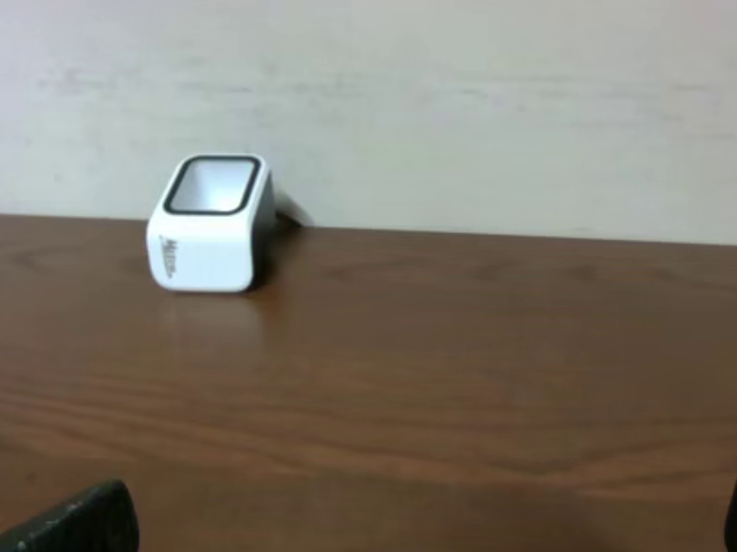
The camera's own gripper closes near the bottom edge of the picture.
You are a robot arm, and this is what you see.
Only counting the approach direction, the boxy white scanner at (210, 222) is forward of the fingertip plane by 39 centimetres.
With respect to the gripper tips, the lateral displacement of the boxy white scanner at (210, 222) is 17 centimetres to the left.
